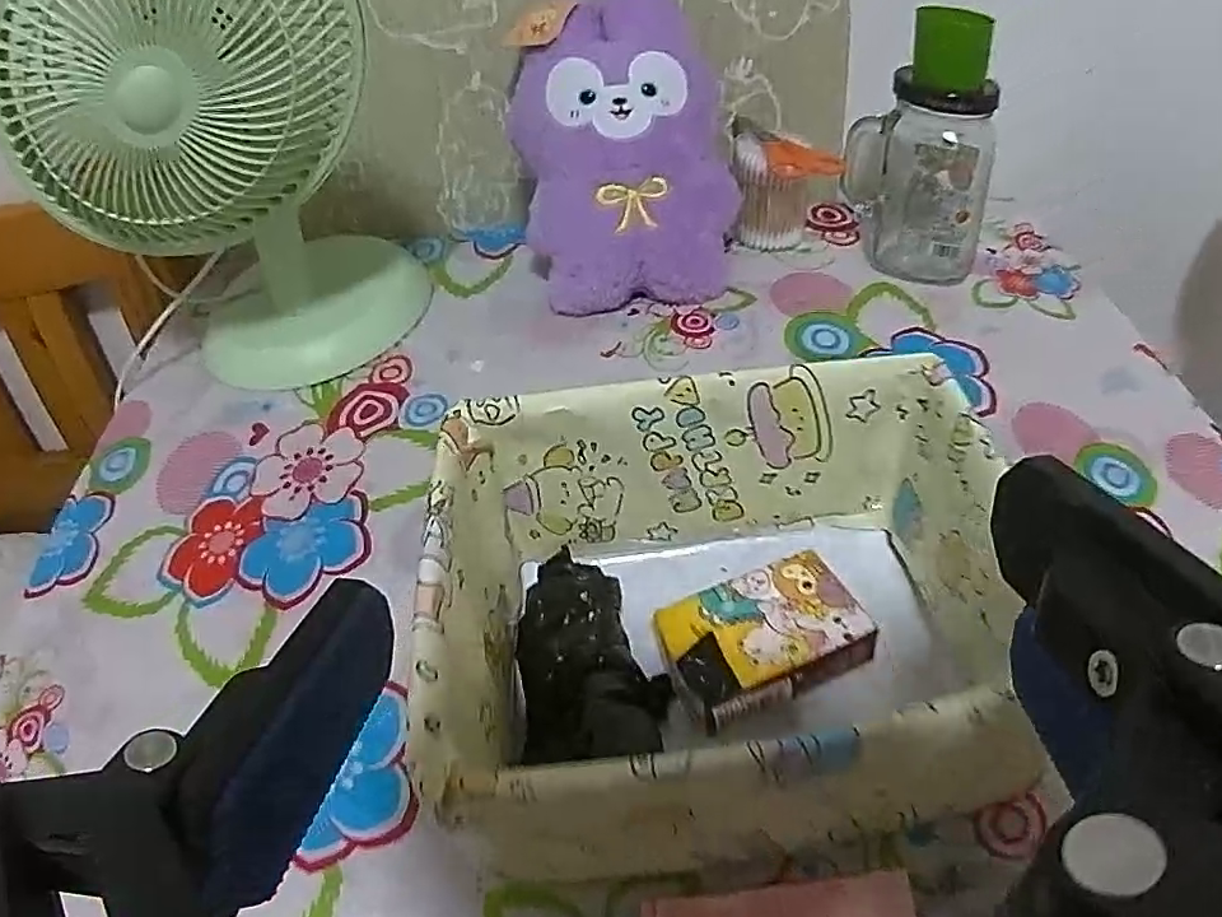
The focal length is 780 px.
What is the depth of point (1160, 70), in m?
0.605
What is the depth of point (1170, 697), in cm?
5.7
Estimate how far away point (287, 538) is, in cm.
35.2
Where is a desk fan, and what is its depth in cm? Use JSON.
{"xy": [180, 89], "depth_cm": 28.9}
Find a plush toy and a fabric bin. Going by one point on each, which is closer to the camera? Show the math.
Plush toy: pixel (626, 152), depth ~ 47.0 cm
Fabric bin: pixel (854, 419), depth ~ 31.0 cm
Depths: 31.0 < 47.0
Answer: fabric bin
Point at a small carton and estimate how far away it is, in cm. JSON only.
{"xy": [766, 638], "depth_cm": 27.5}
